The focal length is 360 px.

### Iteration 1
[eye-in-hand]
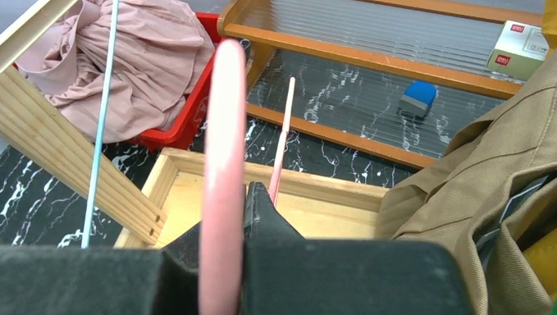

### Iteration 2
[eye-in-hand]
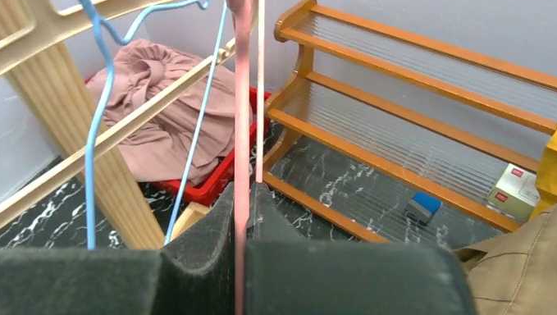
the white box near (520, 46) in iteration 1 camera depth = 39 centimetres
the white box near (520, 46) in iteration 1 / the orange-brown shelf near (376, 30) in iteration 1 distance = 18 centimetres
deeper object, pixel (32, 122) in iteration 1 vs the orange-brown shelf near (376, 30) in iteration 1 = The orange-brown shelf near (376, 30) in iteration 1
